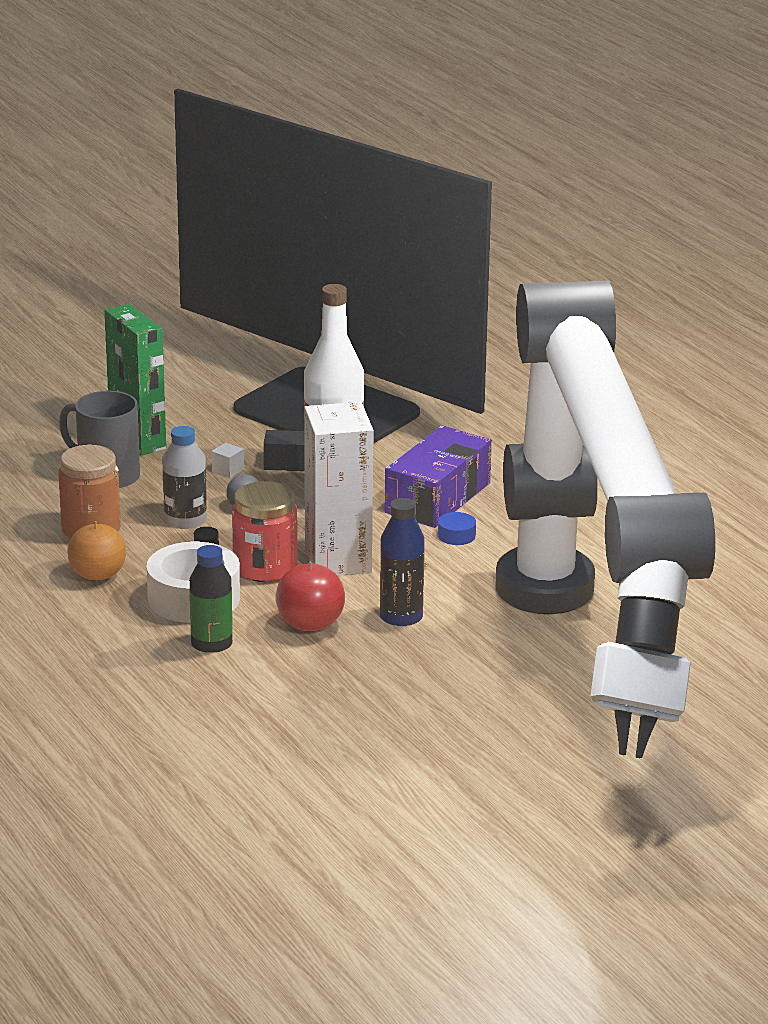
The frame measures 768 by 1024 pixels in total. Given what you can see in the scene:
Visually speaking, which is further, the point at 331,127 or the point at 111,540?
the point at 331,127

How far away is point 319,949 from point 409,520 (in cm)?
65.2

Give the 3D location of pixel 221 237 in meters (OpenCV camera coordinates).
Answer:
(-0.223, -0.377, 3.687)

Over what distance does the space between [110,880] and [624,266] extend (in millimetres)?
1699

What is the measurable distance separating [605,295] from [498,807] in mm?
591

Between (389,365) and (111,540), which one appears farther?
(389,365)

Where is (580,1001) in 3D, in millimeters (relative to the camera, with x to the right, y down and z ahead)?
(191, 475, 2606)

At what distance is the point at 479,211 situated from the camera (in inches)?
133.17

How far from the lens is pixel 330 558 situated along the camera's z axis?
3295mm

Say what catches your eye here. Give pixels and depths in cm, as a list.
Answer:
- monitor (333, 226): 354.9 cm
- cylinder (457, 528): 337.3 cm

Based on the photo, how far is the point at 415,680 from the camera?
3104 millimetres

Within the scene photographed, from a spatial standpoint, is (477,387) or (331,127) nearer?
(477,387)

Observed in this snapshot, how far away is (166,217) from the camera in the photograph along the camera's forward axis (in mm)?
4287

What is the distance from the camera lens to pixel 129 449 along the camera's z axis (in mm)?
3484

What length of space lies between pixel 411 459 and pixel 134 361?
394mm

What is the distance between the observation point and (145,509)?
135.87 inches

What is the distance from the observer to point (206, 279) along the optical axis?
3.737 meters

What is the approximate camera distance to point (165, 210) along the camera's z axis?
169.75 inches
